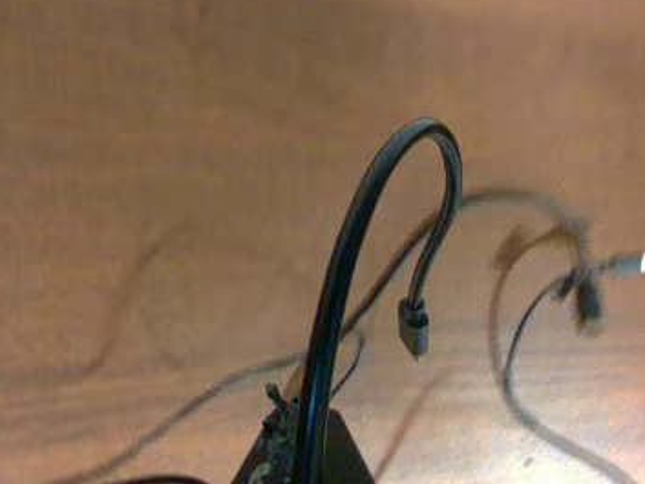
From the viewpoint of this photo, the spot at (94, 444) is 33.6 cm away.
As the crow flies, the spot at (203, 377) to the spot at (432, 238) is 17.2 cm.
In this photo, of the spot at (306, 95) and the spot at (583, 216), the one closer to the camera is the spot at (306, 95).
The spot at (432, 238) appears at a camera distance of 39.8 cm.
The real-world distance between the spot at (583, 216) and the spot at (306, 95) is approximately 23.6 cm.
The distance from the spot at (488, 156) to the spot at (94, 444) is 32.0 cm.
